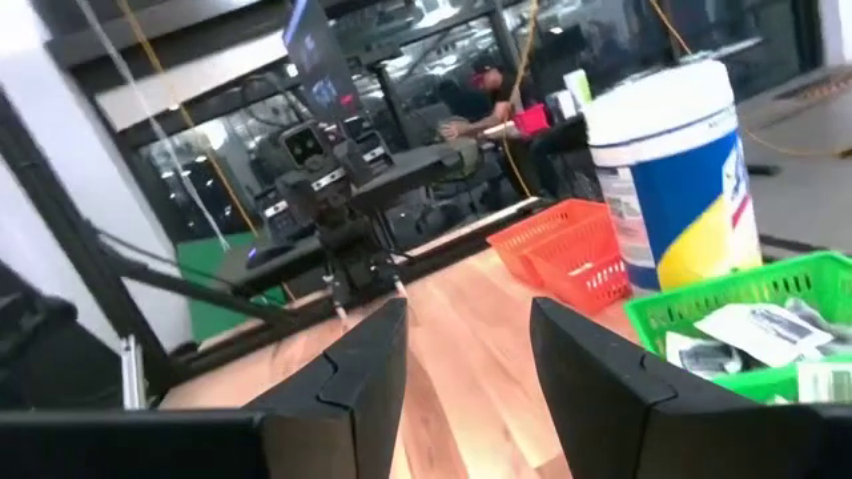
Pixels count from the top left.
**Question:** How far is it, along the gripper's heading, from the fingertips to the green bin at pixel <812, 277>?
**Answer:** about 193 millimetres

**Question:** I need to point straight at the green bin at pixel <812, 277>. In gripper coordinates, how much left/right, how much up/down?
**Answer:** right: 273 millimetres, down: 83 millimetres

